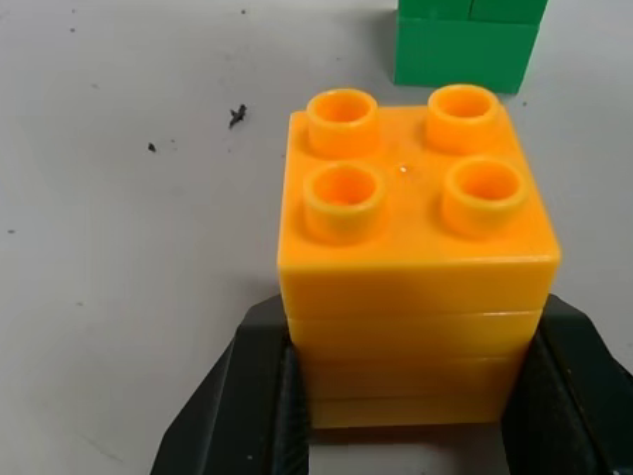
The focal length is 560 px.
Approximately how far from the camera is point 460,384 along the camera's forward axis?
3.18 inches

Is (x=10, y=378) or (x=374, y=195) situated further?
(x=10, y=378)

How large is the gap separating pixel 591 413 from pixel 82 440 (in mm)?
77

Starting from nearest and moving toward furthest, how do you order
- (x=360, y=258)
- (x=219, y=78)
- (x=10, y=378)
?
(x=360, y=258) < (x=10, y=378) < (x=219, y=78)

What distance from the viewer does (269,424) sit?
0.062 meters

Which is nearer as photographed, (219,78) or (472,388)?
(472,388)

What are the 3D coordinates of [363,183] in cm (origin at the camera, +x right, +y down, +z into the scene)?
(0.6, -0.7, 7.3)

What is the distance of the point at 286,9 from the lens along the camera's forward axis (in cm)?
15.9

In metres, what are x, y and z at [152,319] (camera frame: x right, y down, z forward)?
(-0.030, 0.015, 0.102)

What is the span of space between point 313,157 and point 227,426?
0.038 metres

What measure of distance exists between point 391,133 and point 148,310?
5.5 centimetres

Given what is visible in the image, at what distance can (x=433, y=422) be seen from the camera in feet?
0.261

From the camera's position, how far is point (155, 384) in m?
0.094

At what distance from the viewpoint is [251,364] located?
0.072 m

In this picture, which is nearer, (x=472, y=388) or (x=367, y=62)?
(x=472, y=388)

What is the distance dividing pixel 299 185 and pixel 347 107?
0.016 metres

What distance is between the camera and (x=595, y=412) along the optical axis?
0.060 meters

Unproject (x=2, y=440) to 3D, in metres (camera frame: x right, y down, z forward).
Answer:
(-0.051, 0.033, 0.091)

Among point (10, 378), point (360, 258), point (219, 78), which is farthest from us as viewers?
point (219, 78)

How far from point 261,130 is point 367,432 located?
0.248 feet

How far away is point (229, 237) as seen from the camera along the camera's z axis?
11.3cm

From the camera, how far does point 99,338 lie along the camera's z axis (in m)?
0.101

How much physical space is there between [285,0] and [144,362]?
112mm
